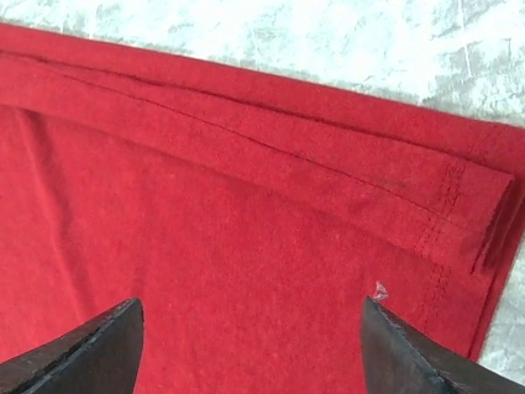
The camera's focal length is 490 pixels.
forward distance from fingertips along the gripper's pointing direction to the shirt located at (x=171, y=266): 10.1 centimeters
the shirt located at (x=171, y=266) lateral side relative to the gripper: Left
